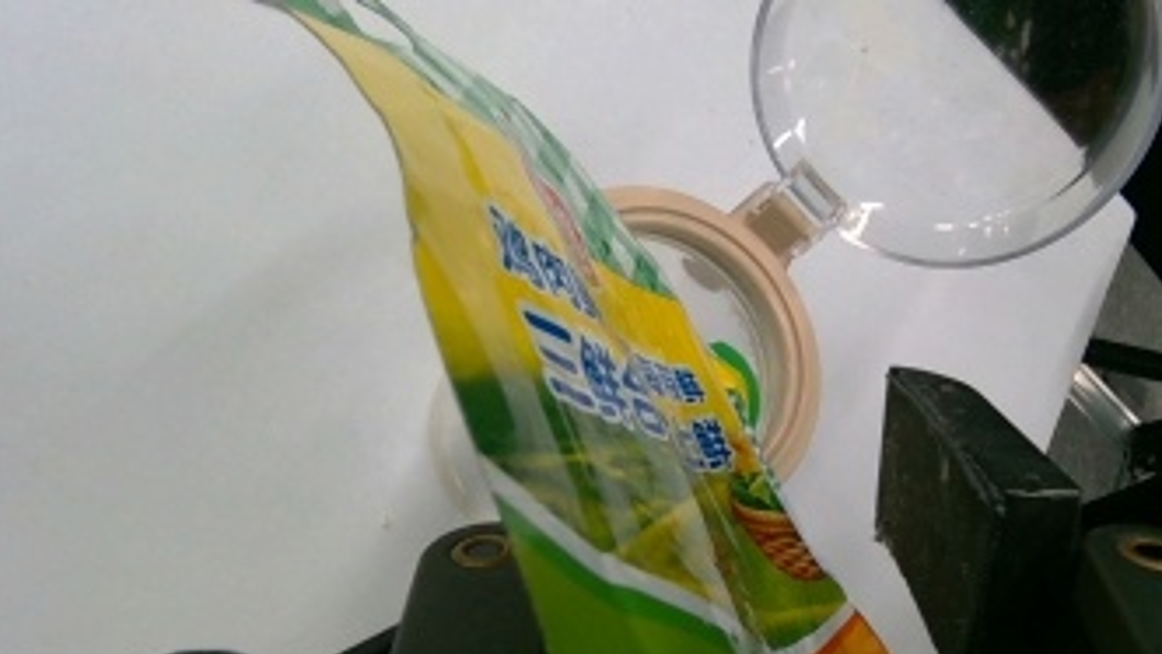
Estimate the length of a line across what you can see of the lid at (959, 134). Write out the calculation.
Physical size ≈ 7.7 cm
Edges: (761, 134), (1153, 134)
Size in pixels = 1153 - 761 = 392 px
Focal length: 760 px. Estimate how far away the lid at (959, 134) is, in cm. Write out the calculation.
Distance from the camera = focal length × physical size / size in pixels = 760 × 7.7 / 392 = 14.9 cm
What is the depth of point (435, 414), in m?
0.23
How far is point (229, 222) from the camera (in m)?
0.22
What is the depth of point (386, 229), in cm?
24.0
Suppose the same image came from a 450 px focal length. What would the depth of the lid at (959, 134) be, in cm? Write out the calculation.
Distance from the camera = focal length × physical size / size in pixels = 450 × 7.7 / 392 = 8.8 cm
